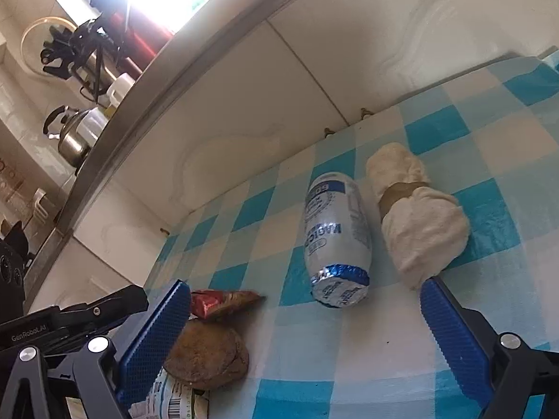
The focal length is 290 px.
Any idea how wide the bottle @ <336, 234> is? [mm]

around 40 millimetres

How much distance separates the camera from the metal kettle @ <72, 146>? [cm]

around 71.8 centimetres

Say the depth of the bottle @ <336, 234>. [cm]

around 16.6 centimetres

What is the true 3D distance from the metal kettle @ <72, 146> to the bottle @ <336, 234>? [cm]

around 98.4 centimetres

